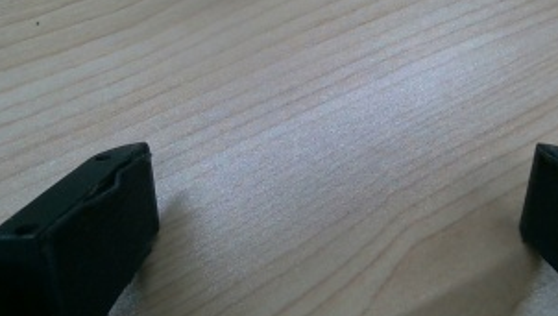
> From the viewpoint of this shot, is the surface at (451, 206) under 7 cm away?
No.
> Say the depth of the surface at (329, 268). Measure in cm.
Roughly 9.6 cm.
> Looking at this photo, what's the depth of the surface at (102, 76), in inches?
Roughly 4.8 in.
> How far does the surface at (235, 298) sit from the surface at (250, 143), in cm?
Roughly 4.0 cm.
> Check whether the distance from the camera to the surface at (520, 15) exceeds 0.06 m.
Yes.
